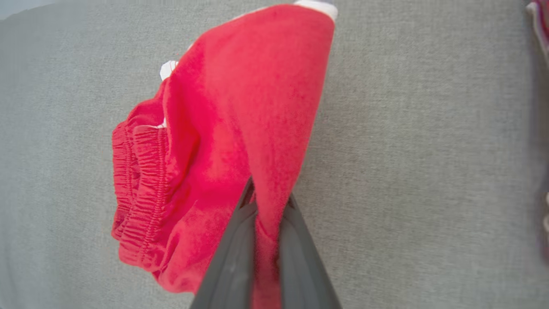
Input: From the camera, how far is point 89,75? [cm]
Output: 22 centimeters
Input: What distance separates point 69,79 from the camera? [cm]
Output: 23 centimeters
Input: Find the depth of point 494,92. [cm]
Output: 12 centimeters
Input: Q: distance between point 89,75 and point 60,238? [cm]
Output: 18 centimeters
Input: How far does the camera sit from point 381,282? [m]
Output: 0.13 meters
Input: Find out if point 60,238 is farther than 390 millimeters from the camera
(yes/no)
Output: no
